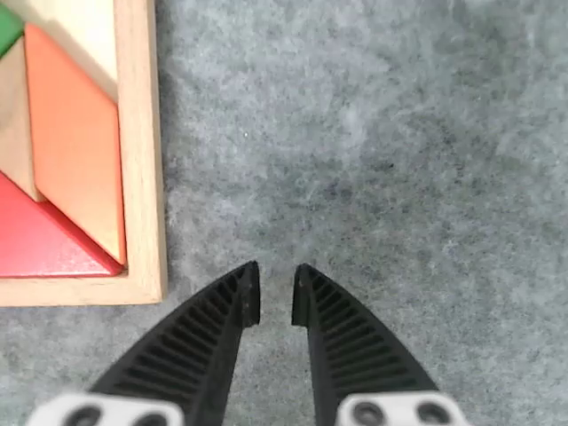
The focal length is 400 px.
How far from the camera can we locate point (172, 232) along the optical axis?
13.5cm

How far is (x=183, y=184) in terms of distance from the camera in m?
0.133

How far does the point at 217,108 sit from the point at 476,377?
0.443ft

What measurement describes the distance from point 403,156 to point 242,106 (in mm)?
56

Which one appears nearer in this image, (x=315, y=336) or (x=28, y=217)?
(x=315, y=336)

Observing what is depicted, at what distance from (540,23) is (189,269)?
0.142m

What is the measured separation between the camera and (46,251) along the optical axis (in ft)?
0.407

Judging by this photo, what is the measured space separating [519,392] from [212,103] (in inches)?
6.10

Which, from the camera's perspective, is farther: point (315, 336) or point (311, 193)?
point (311, 193)

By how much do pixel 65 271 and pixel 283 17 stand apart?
0.105 metres

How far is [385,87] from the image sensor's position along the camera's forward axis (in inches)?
5.16

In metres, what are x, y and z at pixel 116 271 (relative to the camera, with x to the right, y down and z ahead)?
(-0.056, 0.018, 0.127)

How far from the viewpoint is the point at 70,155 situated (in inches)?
4.73

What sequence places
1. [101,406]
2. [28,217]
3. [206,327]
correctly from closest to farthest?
1. [101,406]
2. [206,327]
3. [28,217]

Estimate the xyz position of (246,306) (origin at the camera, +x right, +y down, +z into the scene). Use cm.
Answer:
(-1.3, 2.7, 11.4)

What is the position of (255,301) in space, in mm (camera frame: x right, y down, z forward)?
(-11, 26, 119)

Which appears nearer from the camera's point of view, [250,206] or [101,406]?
[101,406]

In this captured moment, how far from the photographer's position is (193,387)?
8.2 centimetres

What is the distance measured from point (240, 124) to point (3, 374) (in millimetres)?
121

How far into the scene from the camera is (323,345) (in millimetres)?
95

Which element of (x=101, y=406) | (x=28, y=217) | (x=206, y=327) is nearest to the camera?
(x=101, y=406)

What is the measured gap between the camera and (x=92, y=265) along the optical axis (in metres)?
0.125

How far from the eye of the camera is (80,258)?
0.409ft
